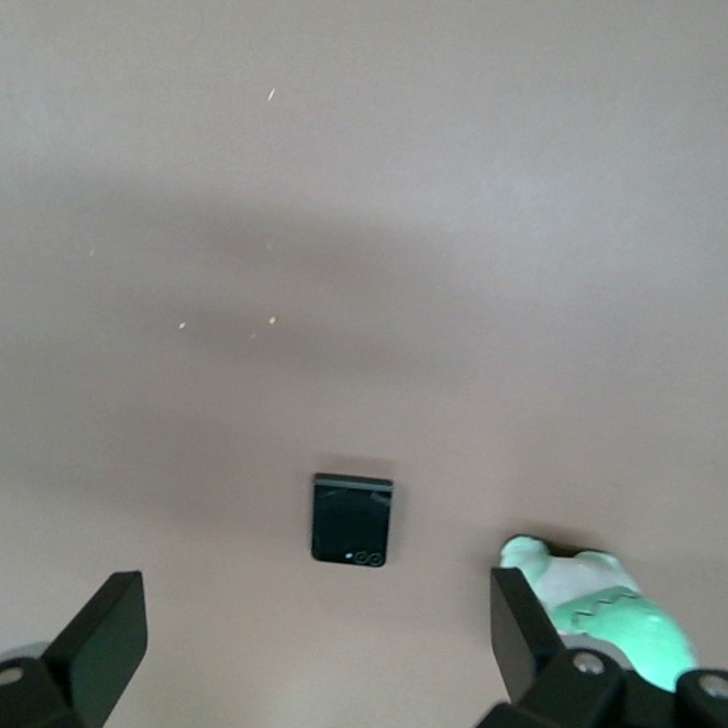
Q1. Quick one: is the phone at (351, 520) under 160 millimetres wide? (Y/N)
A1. Y

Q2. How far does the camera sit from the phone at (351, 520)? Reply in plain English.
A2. Relative to the camera, the phone at (351, 520) sits at a depth of 536 millimetres.

